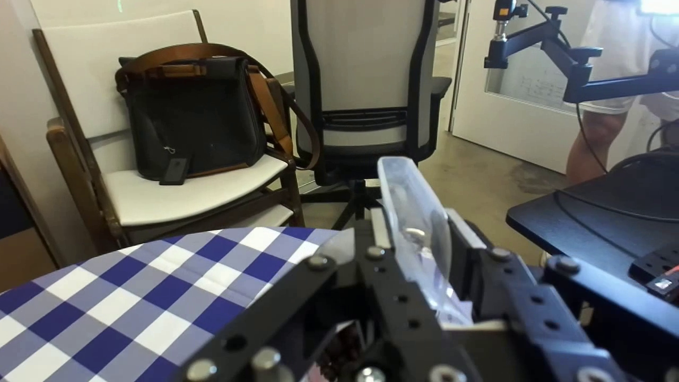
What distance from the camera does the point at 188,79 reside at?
43.26 inches

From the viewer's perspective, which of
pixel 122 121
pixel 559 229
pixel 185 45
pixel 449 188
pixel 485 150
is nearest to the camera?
pixel 559 229

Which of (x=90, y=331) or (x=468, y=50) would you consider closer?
(x=90, y=331)

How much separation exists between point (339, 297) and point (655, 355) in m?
0.08

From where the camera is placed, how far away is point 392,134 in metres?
1.47

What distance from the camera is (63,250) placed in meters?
1.30

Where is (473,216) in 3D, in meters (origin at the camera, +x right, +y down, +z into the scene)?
(0.764, 0.147, 2.220)

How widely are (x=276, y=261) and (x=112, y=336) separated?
0.21m

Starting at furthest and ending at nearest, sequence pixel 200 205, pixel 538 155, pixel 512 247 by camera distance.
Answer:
pixel 538 155 → pixel 512 247 → pixel 200 205

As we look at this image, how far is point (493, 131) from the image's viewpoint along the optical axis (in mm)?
2917

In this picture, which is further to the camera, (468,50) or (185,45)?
(468,50)

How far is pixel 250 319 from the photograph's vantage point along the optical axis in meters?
0.10

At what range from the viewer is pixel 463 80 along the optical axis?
2.98m

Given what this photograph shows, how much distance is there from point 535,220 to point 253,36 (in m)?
1.41

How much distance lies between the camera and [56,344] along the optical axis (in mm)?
440

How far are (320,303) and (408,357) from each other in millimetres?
42

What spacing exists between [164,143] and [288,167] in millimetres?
364

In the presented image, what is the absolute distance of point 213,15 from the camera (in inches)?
57.99

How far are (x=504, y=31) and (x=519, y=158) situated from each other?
8.063 feet

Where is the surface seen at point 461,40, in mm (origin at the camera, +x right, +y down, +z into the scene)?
(895, -1110, 2860)

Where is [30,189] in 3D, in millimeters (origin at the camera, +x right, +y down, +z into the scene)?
(-921, -4, 1161)

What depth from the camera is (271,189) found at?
120.5 centimetres

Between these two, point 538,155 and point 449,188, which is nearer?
point 449,188
